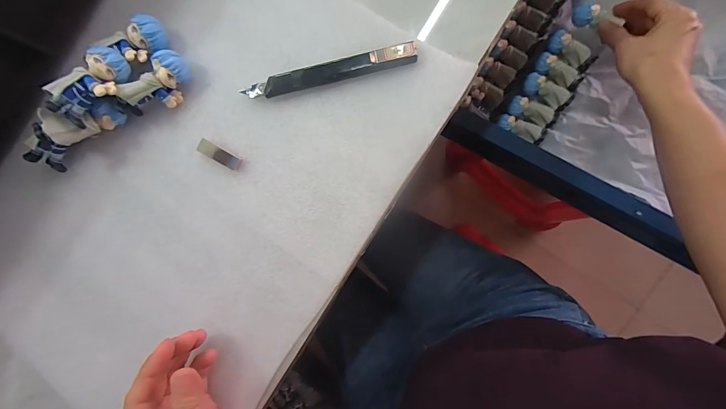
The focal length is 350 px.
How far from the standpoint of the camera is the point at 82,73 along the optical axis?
250 millimetres

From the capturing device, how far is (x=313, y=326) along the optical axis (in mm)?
276

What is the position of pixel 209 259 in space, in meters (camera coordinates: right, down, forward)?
(-0.127, 0.045, 0.286)

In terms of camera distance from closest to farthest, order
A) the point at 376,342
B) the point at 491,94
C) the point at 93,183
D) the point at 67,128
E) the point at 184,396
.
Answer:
the point at 184,396, the point at 67,128, the point at 93,183, the point at 491,94, the point at 376,342

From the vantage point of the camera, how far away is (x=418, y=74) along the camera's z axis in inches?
10.31

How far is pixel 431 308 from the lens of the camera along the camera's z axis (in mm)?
467

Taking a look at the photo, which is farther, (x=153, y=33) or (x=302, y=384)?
(x=302, y=384)

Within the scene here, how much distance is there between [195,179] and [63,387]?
0.216 meters

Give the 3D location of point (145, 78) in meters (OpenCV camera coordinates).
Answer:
(-0.169, -0.099, 0.266)

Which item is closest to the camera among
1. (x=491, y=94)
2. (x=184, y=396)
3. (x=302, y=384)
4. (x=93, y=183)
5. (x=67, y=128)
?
(x=184, y=396)

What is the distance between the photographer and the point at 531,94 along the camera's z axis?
0.449m

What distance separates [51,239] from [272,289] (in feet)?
0.671

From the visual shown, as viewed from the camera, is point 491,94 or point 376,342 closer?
point 491,94

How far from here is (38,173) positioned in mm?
298

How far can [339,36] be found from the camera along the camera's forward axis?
0.273 meters

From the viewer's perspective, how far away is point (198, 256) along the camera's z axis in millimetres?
287

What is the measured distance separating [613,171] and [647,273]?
1.992 ft

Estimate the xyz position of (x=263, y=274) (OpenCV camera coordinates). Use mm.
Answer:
(-80, 56, 278)

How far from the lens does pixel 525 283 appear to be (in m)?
0.438

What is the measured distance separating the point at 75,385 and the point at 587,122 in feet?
2.003

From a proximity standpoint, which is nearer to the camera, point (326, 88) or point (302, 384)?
point (326, 88)

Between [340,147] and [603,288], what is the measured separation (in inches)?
38.38

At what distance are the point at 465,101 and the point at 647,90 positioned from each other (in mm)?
179
